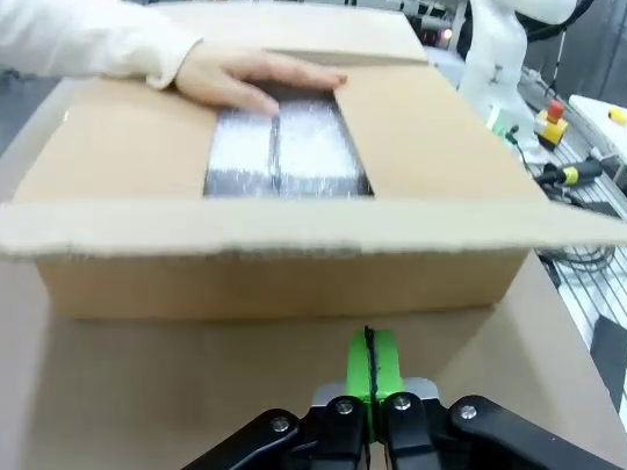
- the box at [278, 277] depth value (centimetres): 26
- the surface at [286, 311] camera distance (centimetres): 29
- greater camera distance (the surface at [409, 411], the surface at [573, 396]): surface at [573, 396]
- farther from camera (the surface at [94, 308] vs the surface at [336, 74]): surface at [336, 74]
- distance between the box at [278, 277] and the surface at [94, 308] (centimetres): 13
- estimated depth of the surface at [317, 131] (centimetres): 35
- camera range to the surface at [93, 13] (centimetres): 33
